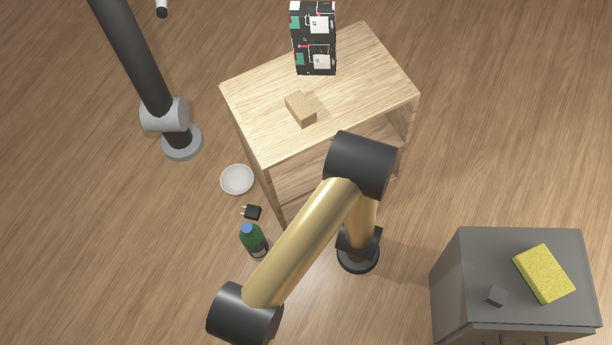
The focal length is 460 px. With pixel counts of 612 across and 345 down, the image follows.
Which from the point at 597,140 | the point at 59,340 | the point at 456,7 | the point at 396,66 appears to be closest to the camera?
the point at 396,66

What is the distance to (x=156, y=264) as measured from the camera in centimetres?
135.3

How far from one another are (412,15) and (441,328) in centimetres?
112.4

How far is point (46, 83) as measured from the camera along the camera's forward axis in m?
1.689

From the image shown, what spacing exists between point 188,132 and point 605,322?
1.281 metres

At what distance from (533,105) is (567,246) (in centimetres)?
72.2

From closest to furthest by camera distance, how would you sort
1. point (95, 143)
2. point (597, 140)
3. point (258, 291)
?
1. point (258, 291)
2. point (597, 140)
3. point (95, 143)

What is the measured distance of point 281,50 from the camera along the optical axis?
1.674 m

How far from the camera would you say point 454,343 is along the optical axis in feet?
3.502

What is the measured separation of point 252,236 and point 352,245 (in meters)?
0.264

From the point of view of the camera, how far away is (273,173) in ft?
3.949

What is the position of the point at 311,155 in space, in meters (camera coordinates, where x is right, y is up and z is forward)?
(0.015, 0.046, 1.219)

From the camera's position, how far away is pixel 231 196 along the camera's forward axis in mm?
1431

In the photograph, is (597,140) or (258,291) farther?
(597,140)

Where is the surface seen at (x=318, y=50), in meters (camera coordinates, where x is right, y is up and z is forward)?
(0.027, 0.260, 0.992)

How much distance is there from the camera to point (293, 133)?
3.294 feet

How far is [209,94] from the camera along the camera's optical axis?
63.41 inches

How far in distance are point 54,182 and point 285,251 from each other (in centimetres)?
110.1

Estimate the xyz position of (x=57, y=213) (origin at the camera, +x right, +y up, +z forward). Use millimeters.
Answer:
(-782, -128, 1452)

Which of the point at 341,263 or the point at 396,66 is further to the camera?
the point at 341,263

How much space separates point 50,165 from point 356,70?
1091mm

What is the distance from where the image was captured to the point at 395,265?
1.298m

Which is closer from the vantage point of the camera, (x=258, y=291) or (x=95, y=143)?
(x=258, y=291)
